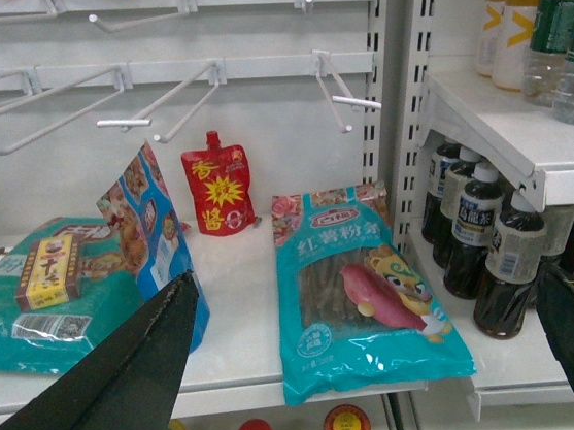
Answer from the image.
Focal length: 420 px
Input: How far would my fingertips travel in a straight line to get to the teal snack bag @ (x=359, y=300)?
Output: About 407 mm from the teal snack bag @ (x=359, y=300).
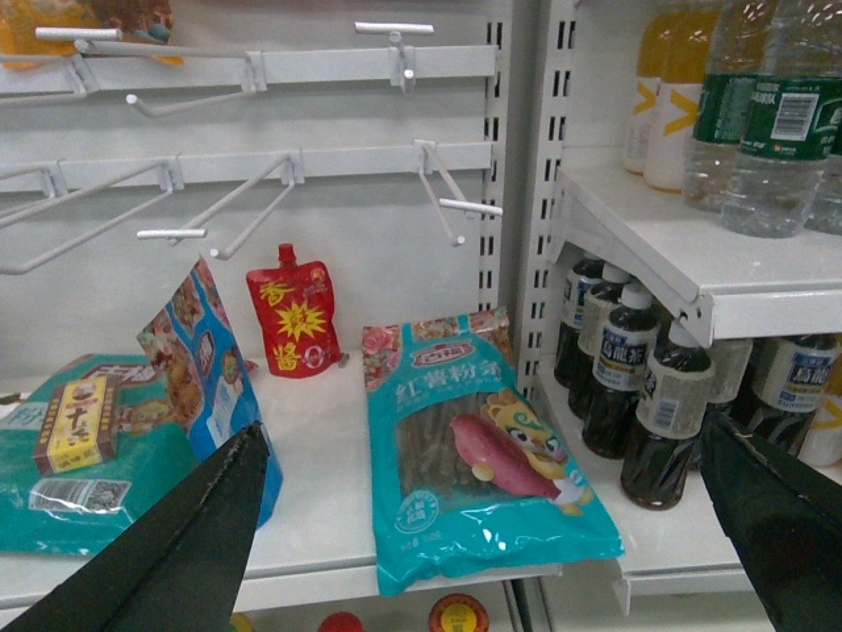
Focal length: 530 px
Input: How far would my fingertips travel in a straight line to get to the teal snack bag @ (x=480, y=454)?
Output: About 410 mm from the teal snack bag @ (x=480, y=454).
